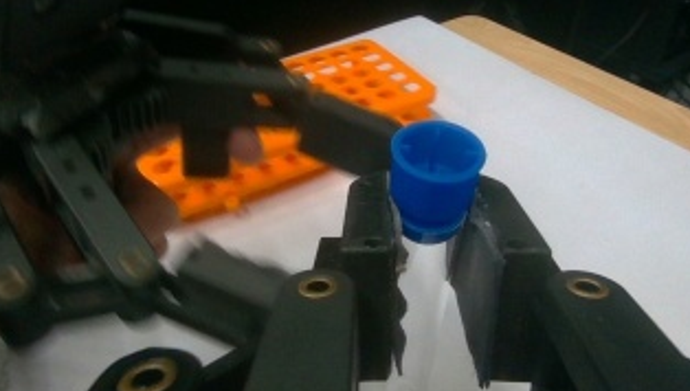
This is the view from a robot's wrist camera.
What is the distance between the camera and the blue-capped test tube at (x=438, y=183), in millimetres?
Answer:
about 68 millimetres
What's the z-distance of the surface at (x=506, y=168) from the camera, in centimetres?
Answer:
about 38.4 centimetres
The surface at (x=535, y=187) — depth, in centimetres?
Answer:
about 36.3 centimetres
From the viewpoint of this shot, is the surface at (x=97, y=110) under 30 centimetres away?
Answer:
yes
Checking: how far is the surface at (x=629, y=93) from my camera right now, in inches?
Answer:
about 19.0 inches
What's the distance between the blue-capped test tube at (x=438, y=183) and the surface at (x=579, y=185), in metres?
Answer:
about 0.338 metres
